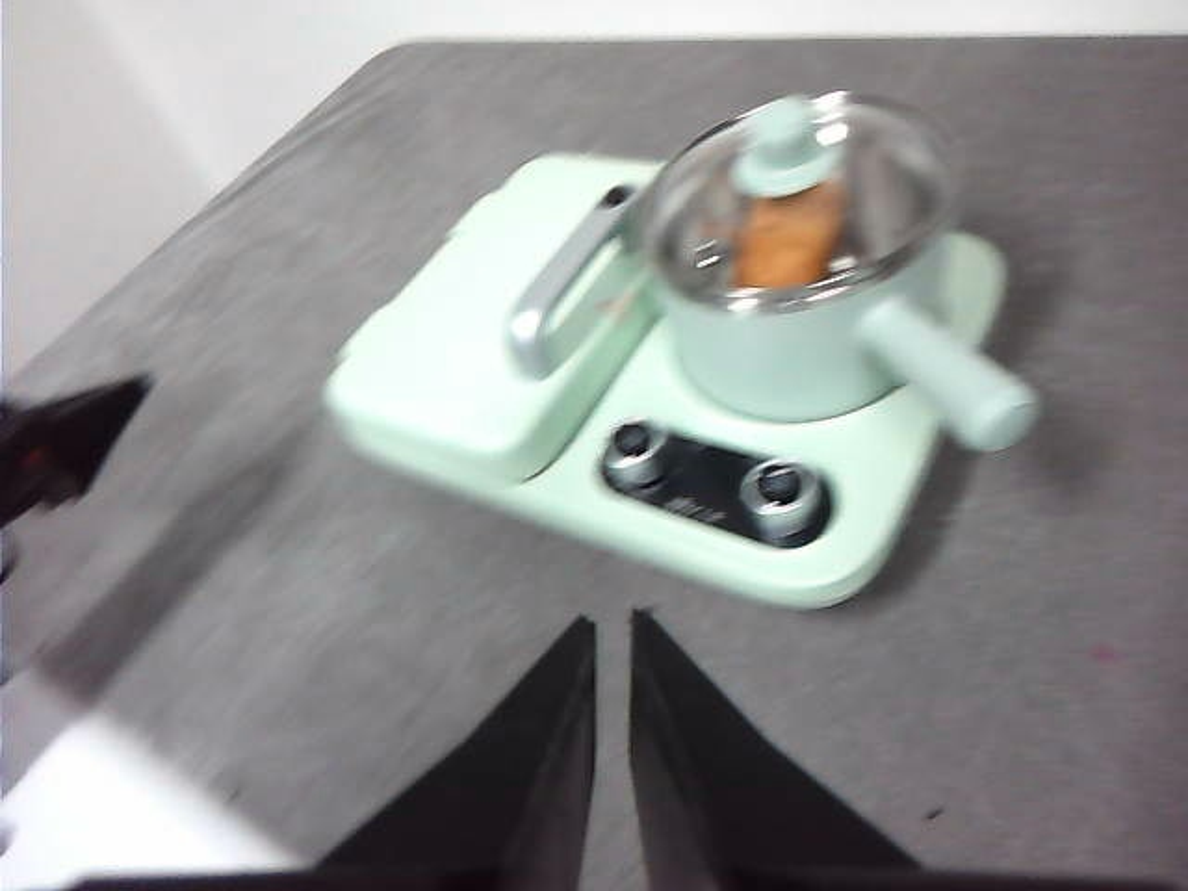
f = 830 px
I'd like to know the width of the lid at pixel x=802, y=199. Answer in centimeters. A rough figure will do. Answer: 10
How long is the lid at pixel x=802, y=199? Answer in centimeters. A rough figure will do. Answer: 15
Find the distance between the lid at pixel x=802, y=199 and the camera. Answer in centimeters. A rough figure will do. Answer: 41
